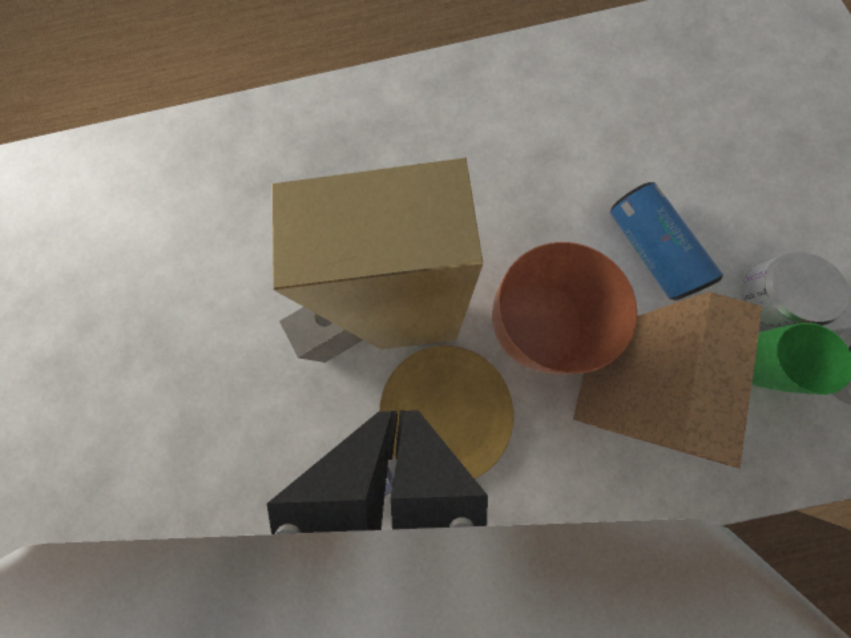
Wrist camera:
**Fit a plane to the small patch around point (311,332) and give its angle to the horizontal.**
1°

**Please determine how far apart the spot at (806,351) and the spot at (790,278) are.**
8.1cm

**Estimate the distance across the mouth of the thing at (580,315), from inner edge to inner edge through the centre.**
12.2cm

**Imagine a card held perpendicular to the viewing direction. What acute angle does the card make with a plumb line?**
78°

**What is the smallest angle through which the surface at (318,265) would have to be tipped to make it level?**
0°

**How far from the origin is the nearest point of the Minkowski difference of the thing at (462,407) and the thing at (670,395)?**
6.9cm

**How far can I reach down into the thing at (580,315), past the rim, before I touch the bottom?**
8.9cm

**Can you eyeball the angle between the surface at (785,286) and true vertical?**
90°

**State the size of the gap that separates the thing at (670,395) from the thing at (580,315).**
0.5cm

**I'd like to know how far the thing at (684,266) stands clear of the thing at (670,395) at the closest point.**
6.6cm

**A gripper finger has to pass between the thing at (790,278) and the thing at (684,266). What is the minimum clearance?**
4.9cm

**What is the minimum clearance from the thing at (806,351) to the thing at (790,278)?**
1.1cm

